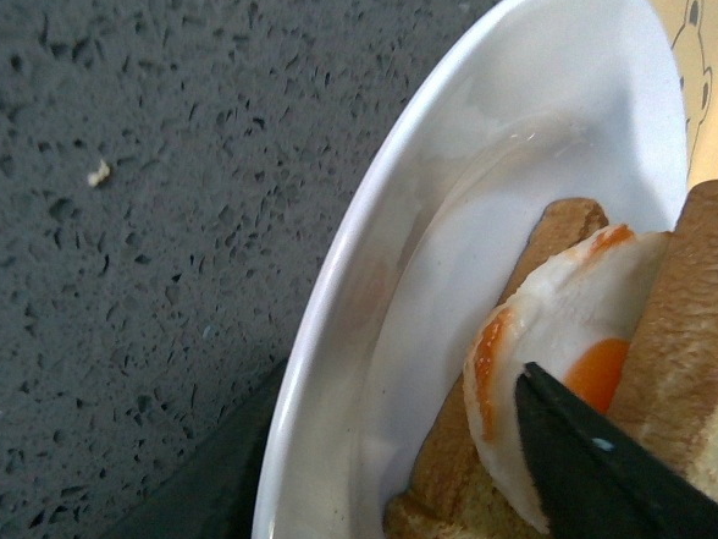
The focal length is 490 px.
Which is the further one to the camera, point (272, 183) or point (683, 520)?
point (272, 183)

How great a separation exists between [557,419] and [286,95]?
0.240 feet

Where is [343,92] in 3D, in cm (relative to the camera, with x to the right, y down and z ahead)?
(-0.3, -3.4, 9.3)

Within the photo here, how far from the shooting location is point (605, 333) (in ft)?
0.383

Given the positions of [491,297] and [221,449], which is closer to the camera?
[221,449]

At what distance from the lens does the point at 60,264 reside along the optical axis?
6.6 centimetres

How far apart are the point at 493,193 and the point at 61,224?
0.320 feet

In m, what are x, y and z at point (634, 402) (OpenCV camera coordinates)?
(0.058, 0.028, 0.103)

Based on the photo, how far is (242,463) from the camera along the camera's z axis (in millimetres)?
71

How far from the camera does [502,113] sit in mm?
95

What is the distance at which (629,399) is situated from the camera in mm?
104

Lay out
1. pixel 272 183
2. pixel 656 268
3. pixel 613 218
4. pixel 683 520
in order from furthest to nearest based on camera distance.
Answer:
pixel 613 218 → pixel 656 268 → pixel 272 183 → pixel 683 520

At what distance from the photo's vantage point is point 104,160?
68 mm

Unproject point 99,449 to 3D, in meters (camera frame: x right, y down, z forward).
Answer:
(-0.040, 0.028, 0.075)

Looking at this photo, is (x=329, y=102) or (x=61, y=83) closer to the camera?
(x=61, y=83)

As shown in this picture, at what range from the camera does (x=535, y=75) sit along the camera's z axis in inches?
3.73

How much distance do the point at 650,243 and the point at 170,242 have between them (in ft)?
0.365

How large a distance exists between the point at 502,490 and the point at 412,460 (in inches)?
0.95

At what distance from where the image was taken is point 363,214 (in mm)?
63

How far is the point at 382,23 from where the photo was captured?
0.096 meters

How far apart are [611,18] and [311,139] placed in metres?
0.067

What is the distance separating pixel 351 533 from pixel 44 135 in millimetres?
92

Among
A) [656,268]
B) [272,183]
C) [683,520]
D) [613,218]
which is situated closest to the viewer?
[683,520]
